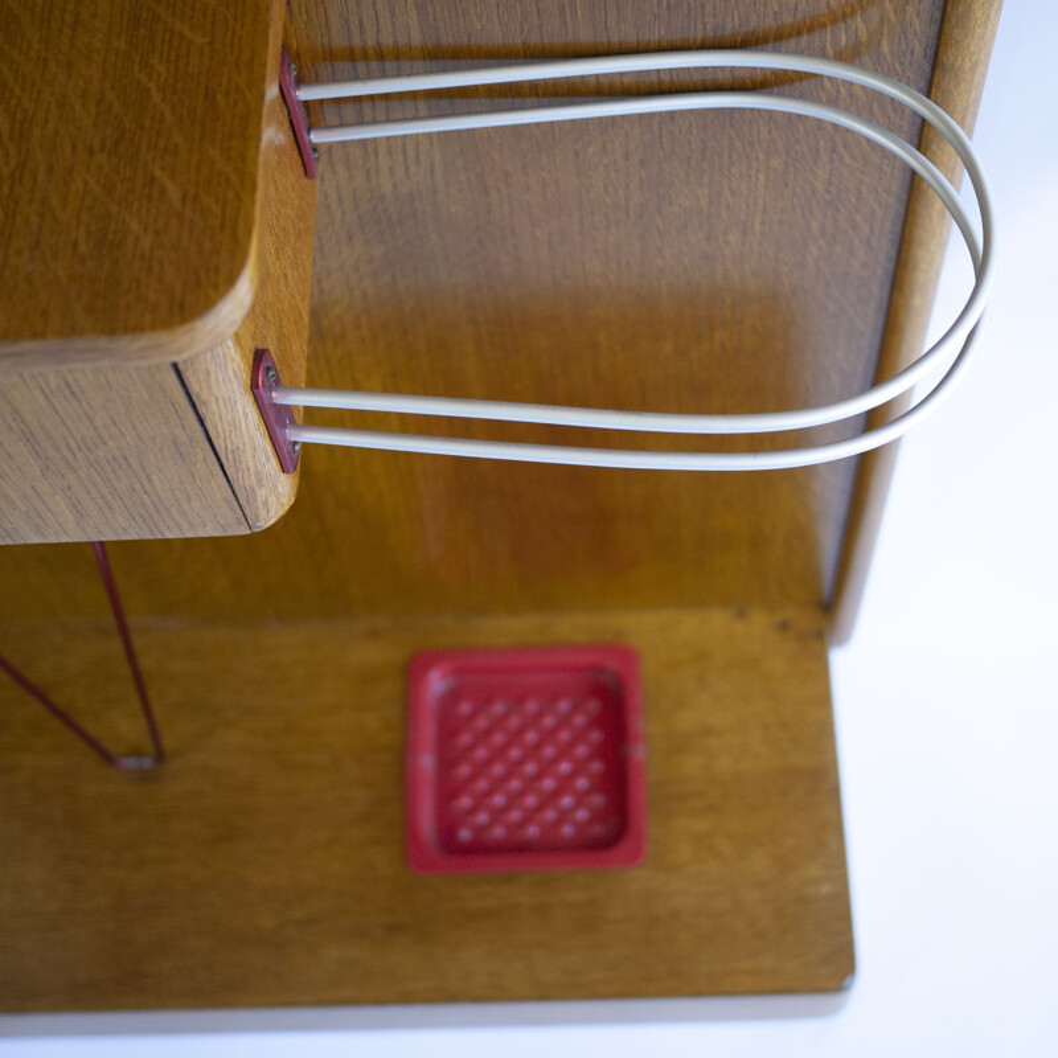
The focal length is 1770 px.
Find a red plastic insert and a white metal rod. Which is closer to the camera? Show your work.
Red plastic insert: pixel (524, 759), depth ≈ 95.1 cm
White metal rod: pixel (679, 422), depth ≈ 65.5 cm
Depths: 65.5 < 95.1
Closer: white metal rod
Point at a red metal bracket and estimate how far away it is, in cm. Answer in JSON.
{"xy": [296, 113], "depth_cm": 70.5}
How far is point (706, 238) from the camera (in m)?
0.785
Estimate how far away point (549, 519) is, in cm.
94.3
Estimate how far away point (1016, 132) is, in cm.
89.0
